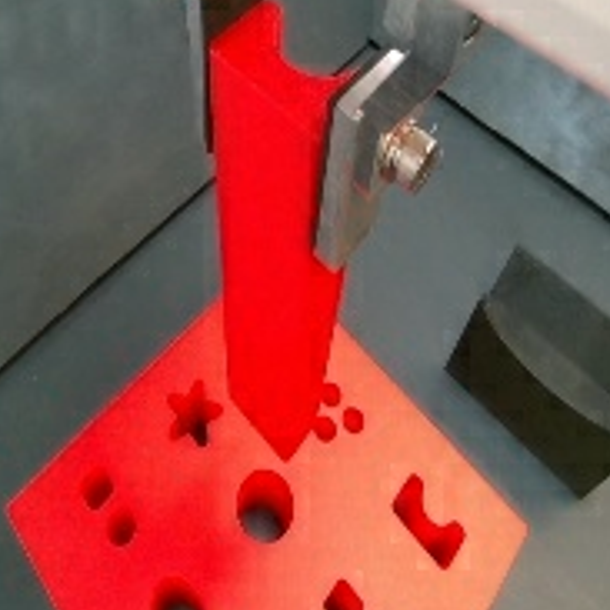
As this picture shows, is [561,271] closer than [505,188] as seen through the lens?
Yes

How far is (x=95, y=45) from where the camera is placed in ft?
1.35

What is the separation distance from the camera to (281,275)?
0.16 metres

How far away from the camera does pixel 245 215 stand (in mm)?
157

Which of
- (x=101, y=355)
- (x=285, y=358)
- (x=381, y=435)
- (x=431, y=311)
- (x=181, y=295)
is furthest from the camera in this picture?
(x=431, y=311)

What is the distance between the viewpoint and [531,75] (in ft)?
1.80

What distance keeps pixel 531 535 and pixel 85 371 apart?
341mm

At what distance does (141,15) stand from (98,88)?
65 millimetres

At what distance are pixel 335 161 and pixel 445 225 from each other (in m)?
0.42

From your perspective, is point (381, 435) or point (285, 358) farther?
point (381, 435)

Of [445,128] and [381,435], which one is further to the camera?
[445,128]

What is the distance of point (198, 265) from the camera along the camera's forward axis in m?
0.45

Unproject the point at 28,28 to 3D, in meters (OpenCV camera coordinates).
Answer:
(-0.213, -0.161, 0.375)

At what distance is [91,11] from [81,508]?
11.64 inches

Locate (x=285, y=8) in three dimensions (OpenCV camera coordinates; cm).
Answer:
(-2.0, -22.6, 52.3)

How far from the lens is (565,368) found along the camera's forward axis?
0.45 metres

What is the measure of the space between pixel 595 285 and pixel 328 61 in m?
0.32

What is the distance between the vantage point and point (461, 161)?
561 mm

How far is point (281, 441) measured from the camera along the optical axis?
0.799 feet

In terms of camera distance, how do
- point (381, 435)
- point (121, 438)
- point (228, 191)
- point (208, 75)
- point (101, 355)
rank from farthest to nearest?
point (101, 355)
point (381, 435)
point (121, 438)
point (228, 191)
point (208, 75)

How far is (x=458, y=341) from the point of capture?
0.42 m

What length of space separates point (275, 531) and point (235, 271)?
213 mm

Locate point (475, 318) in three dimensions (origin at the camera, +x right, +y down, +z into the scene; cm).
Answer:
(12.2, 0.7, 39.4)
